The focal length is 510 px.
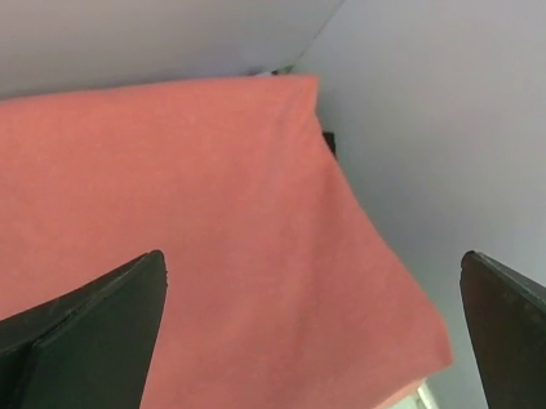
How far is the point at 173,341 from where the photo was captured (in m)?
0.269

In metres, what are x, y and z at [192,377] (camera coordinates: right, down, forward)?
(-0.041, 0.090, 0.267)

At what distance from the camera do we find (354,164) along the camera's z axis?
0.435 meters

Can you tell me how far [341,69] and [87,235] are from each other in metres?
0.236

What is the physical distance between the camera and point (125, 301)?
122 mm

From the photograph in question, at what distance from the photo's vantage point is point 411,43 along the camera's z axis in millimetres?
337

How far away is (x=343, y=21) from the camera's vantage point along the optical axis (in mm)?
381

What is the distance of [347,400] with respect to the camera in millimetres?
285

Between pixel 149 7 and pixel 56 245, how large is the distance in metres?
0.130

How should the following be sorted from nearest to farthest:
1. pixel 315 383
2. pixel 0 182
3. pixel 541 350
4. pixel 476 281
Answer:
pixel 541 350 < pixel 476 281 < pixel 0 182 < pixel 315 383

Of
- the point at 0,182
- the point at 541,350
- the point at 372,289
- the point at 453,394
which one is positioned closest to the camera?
the point at 541,350

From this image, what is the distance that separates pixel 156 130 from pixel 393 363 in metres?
0.196

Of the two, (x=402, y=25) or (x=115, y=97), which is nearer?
(x=115, y=97)

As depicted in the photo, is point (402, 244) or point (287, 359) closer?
point (287, 359)

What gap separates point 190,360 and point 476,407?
10.29 inches

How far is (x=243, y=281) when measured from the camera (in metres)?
0.296

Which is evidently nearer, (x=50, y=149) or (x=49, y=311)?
(x=49, y=311)

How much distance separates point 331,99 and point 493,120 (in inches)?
6.14

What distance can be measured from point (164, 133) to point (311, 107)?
0.113 m

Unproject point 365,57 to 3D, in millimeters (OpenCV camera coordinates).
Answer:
(70, -111, 378)

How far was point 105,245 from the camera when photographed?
27.3 centimetres

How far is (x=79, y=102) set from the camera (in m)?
0.288

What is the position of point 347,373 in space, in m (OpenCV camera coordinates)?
(0.044, 0.098, 0.291)
